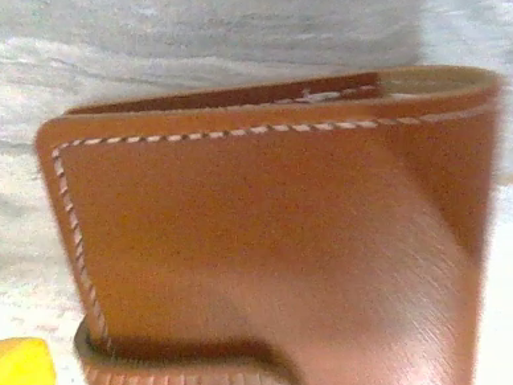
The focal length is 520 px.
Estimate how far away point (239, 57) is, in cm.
9.2
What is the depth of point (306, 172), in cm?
7.8
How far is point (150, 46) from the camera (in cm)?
9.0
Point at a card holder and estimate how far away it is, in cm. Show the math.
Pixel: (274, 241)
Edges: (76, 277), (480, 277)
Size in pixels = 480 - 76 = 404 px
Actual size ≈ 7.0 cm
Distance = focal length * actual size / size in pixels = 520 * 7.0 / 404 = 9.0 cm
